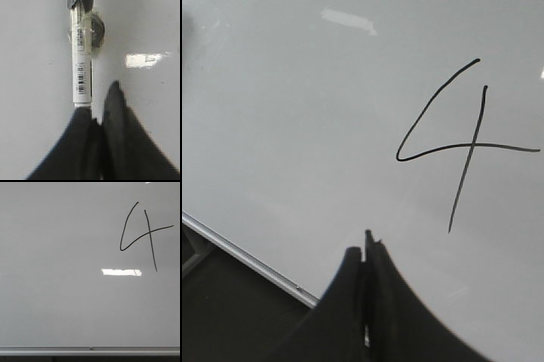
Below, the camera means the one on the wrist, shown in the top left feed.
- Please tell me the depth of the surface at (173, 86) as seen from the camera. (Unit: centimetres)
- 35.6 centimetres.
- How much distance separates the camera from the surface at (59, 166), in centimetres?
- 8.7 centimetres.
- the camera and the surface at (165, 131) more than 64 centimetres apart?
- No.
